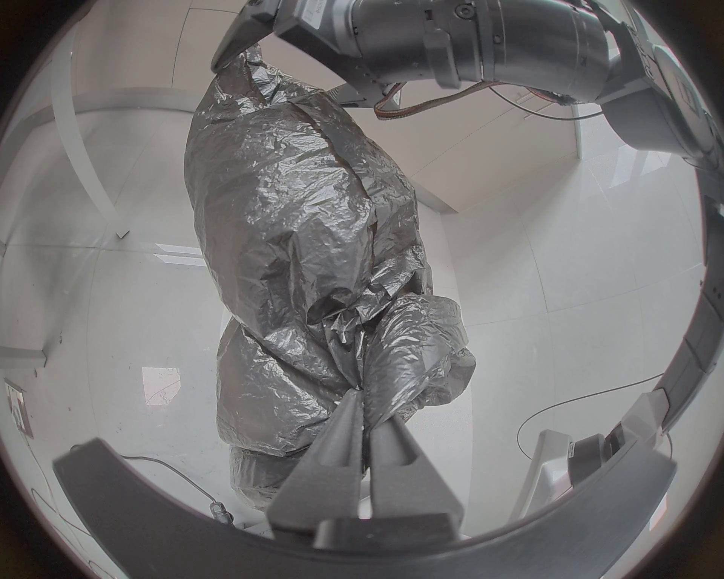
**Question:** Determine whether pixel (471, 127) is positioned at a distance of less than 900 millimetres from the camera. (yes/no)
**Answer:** Yes

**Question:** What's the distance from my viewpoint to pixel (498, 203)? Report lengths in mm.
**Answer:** 763 millimetres

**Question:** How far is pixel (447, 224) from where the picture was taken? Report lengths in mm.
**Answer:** 998 millimetres

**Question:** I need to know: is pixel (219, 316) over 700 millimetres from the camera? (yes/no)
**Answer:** No

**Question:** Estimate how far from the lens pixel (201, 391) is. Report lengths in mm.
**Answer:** 269 millimetres

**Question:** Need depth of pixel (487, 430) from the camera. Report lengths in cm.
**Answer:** 69.8 centimetres

